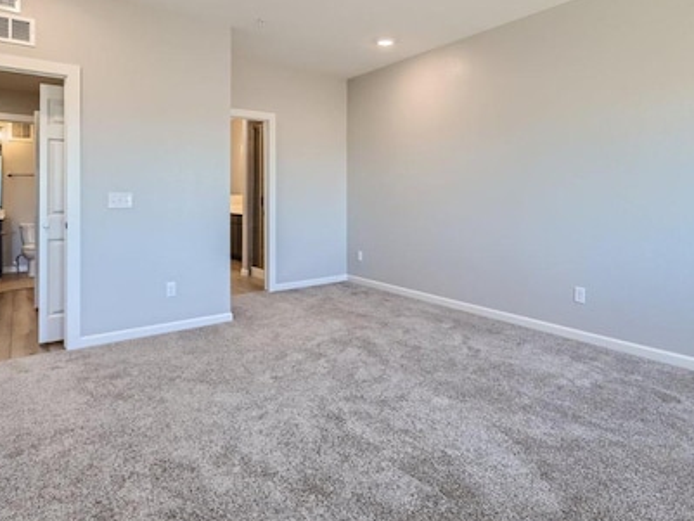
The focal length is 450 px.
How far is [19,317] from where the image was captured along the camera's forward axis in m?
4.40

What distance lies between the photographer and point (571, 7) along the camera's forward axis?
3316 mm

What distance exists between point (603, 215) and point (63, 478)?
11.9 feet

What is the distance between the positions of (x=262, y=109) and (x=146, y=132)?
5.87 feet

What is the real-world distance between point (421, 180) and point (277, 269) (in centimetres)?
202

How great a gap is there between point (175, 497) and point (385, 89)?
4602 mm

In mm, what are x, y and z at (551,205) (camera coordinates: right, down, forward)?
(1727, -485, 3682)

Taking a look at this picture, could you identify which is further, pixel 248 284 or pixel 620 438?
pixel 248 284

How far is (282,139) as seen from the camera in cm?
529

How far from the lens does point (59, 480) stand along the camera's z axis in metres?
1.96

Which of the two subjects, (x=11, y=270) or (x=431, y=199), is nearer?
(x=431, y=199)

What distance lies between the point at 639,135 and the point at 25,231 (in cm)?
760

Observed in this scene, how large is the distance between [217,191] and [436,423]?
2729 millimetres

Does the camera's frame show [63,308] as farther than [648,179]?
Yes

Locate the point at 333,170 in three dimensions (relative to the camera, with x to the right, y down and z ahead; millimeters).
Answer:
(-167, -1207, 5763)

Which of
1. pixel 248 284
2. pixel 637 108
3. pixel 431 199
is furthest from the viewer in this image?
pixel 248 284

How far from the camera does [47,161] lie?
3495mm

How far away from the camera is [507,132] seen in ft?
12.9

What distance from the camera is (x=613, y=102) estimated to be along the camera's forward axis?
10.5 feet

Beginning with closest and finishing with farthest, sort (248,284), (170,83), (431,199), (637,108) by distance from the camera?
(637,108) < (170,83) < (431,199) < (248,284)

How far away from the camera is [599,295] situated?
136 inches

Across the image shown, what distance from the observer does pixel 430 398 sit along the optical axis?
2.66 m

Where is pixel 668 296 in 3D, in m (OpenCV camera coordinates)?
(2.24, 0.23, 3.08)
